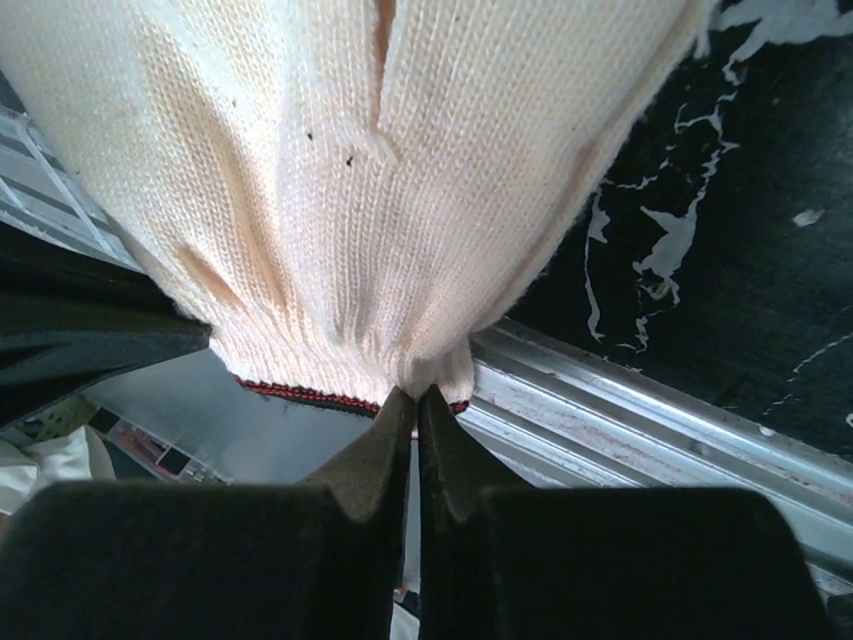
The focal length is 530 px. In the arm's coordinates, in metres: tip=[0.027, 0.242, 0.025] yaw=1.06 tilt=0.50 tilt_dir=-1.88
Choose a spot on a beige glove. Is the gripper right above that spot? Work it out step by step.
Beige glove: pixel (344, 179)
Where the gripper would land: (443, 354)
Offset right in the image: about -0.013 m
Offset up in the image: about 0.073 m
Image right, in the arm's axes = (cos(yaw), sin(yaw)) = (cos(1.06), sin(1.06)) = (0.489, 0.872)
Image up, in the arm's axes = (-sin(yaw), cos(yaw)) = (-0.872, 0.489)
Move = offset right * image right + offset up * image up = -0.013 * (0.489, 0.872) + 0.073 * (-0.872, 0.489) = (-0.070, 0.024) m
Target = tip + move = (0.027, 0.242) + (-0.070, 0.024) = (-0.043, 0.266) m
Distance to move = sqrt((-0.070)^2 + 0.024^2) = 0.074 m
Lined up (within 0.02 m)? 0.074 >= 0.02, so no
